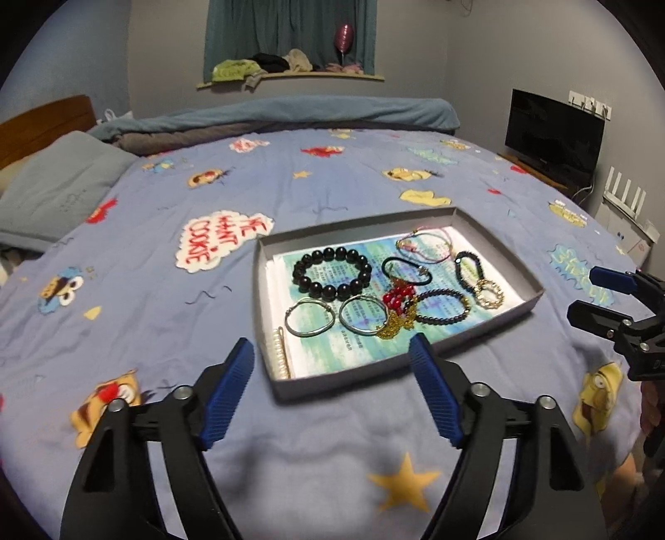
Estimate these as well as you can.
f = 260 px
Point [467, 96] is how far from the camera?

The depth is 1601 mm.

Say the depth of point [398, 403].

Maybe 177 mm.

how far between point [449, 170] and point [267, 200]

It's about 486 mm.

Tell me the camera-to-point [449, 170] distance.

That's 599 mm.

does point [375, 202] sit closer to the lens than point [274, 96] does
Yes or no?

yes

